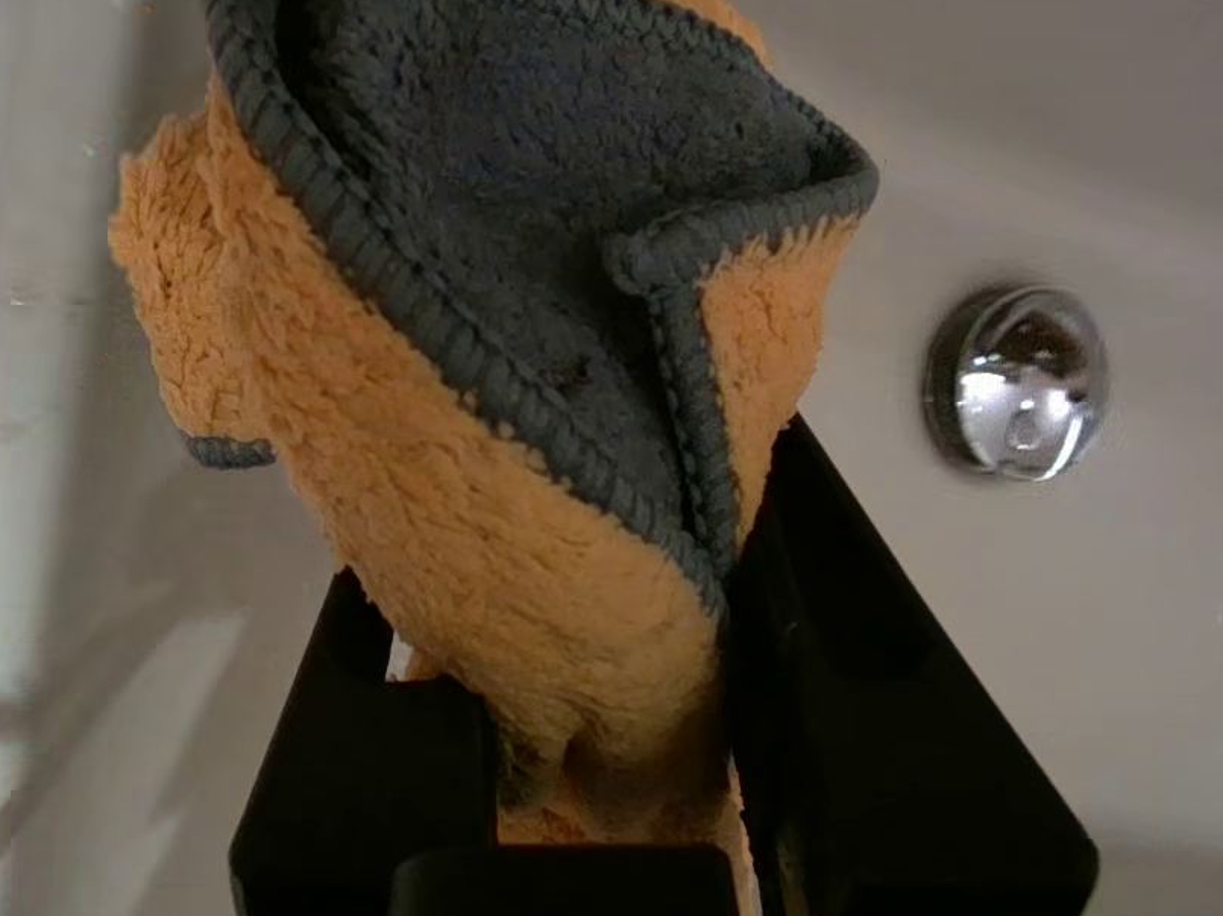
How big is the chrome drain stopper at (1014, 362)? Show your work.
Actual size ≈ 6.5 cm
Opposite edges: (1014, 282), (1014, 479)
Size in the image = 479 − 282 = 197 px
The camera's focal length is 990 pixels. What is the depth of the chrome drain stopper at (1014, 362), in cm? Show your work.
Distance = focal length × actual size / size in the image = 990 × 6.5 / 197 = 32.7 cm
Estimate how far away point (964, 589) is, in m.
0.33
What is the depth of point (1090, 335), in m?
0.33
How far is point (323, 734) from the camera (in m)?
0.08
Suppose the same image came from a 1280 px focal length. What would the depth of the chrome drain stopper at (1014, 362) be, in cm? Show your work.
Distance = focal length × actual size / size in the image = 1280 × 6.5 / 197 = 42.2 cm
